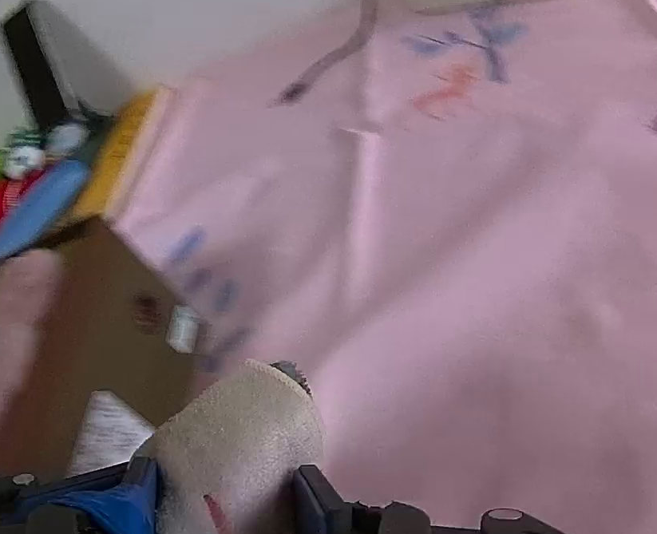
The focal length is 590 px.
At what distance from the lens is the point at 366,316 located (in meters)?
0.316

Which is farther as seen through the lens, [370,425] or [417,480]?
[370,425]

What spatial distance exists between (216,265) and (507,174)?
212 mm

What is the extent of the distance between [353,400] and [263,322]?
0.096 metres

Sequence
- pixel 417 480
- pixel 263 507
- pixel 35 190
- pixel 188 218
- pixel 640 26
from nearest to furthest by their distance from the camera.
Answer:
pixel 263 507 < pixel 417 480 < pixel 640 26 < pixel 188 218 < pixel 35 190

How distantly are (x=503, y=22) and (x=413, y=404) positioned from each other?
1.136ft

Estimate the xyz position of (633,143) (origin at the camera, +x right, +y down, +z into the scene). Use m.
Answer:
(0.179, -0.074, 0.309)

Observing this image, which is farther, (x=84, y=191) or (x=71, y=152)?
(x=71, y=152)

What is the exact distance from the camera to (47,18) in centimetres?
63.2

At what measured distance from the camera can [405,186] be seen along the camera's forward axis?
14.98 inches

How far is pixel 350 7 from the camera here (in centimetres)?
60.8

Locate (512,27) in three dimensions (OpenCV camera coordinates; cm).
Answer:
(15.6, -19.7, 44.8)

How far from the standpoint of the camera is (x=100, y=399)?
0.280 m

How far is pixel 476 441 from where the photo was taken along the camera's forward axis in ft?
0.809

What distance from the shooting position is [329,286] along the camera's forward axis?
35.2cm

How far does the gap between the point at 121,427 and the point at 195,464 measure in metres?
0.178

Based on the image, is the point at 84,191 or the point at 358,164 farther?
the point at 84,191

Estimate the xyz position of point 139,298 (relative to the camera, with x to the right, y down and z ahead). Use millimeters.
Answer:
(-108, 17, 330)

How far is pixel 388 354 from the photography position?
29.4 cm

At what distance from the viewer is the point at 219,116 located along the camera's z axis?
0.588m

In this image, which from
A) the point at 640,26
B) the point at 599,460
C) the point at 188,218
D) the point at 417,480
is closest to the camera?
the point at 599,460

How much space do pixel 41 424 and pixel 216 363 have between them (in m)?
0.133

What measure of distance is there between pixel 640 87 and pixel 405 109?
176 mm
